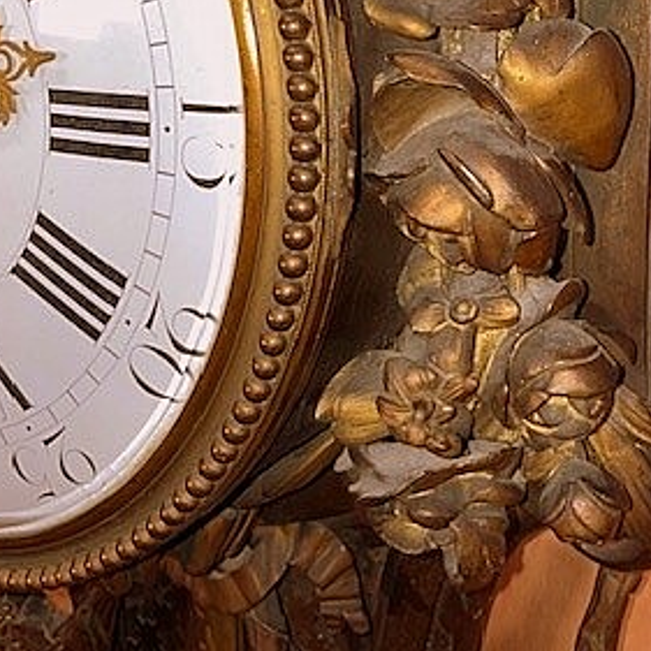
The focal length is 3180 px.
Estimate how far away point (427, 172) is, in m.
0.717
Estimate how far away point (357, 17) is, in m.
0.726
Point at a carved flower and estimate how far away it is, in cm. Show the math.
Position in the image: (464, 172)
Edge pixels: (397, 56), (540, 272)
Size in pixels = √((540 − 397)² + (272 − 56)²) = 259 px
True size ≈ 5.9 cm
Distance = focal length × true size ÷ size in pixels = 3180 × 5.9 ÷ 259 = 72.4 cm
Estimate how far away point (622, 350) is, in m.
0.752
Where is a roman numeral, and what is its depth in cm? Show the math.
Position in the image: (70, 276)
Edge pixels: (31, 235), (110, 320)
Size in pixels = √((110 − 31)² + (320 − 235)²) = 116 px
True size ≈ 2.8 cm
Distance = focal length × true size ÷ size in pixels = 3180 × 2.8 ÷ 116 = 76.8 cm
